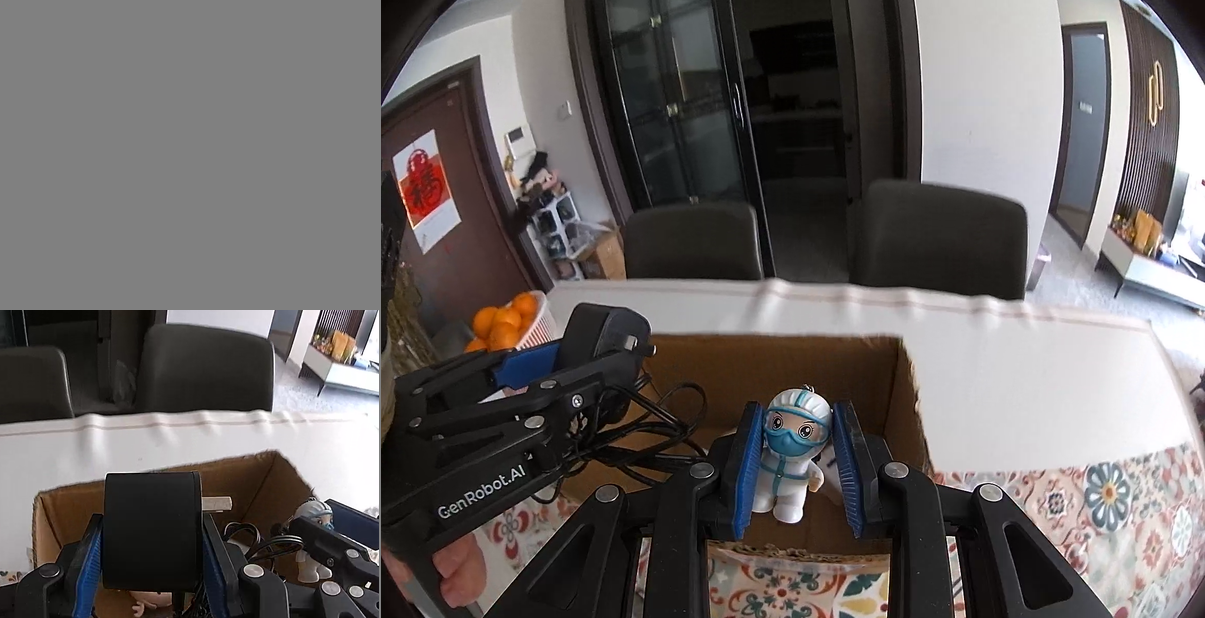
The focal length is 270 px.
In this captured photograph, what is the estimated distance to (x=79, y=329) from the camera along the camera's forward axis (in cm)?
254.8

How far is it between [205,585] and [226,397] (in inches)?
26.43

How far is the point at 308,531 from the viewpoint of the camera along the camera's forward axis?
14.2 cm

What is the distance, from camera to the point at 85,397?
170.0 centimetres

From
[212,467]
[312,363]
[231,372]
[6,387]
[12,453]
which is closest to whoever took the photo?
[212,467]

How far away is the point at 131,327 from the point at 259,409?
0.993 meters

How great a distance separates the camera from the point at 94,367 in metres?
1.999

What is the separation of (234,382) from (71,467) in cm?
49.8

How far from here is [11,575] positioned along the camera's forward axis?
0.258 metres

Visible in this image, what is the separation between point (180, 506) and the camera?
0.351 feet

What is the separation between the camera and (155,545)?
0.101 metres

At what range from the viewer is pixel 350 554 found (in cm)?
10.7

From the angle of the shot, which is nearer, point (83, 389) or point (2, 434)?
point (2, 434)

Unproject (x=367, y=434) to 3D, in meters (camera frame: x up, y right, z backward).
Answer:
(0.076, 0.518, -0.639)

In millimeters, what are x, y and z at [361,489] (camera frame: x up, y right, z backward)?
(-55, 370, -483)

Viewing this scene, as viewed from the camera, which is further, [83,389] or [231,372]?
[83,389]

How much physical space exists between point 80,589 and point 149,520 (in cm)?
4.1

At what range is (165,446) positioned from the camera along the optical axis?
1.528 feet

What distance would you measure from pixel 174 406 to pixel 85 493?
1.750ft

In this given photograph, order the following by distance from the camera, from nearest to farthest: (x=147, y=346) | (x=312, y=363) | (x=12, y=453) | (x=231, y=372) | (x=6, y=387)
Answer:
(x=12, y=453)
(x=6, y=387)
(x=147, y=346)
(x=231, y=372)
(x=312, y=363)

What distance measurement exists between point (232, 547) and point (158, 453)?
0.366 meters

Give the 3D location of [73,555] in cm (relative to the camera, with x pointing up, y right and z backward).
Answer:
(-3.3, -4.0, -8.5)

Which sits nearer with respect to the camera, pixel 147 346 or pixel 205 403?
pixel 147 346
